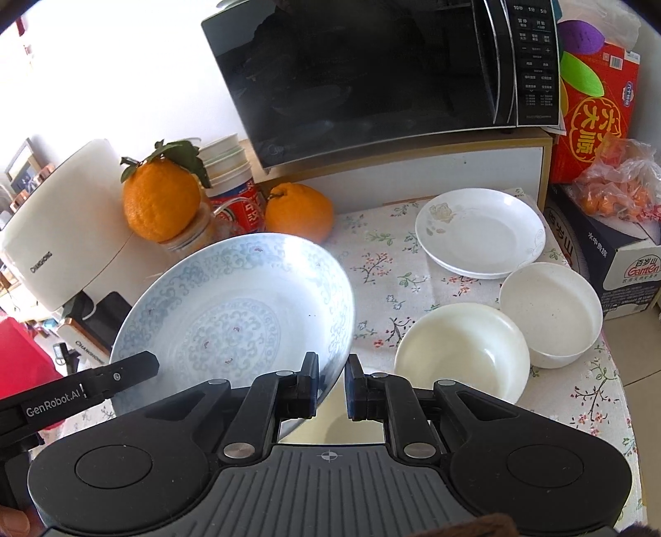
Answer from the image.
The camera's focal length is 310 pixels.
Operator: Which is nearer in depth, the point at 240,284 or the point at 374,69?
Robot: the point at 240,284
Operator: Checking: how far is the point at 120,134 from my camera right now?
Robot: ~58.1 centimeters
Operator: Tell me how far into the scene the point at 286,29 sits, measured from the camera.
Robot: ~26.1 centimeters
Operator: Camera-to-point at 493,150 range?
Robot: ~39.3 centimeters
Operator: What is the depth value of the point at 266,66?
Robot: ~29.7 centimeters
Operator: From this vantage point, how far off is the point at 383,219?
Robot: ~44.2 centimeters
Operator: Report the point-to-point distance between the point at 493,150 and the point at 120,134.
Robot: ~82.6 centimeters
